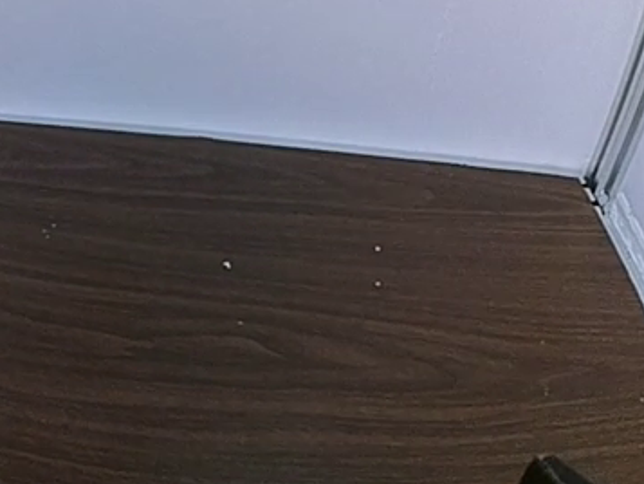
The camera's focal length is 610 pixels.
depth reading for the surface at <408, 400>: 0.36 m
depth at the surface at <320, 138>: 0.57 m
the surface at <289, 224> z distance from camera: 0.47 m
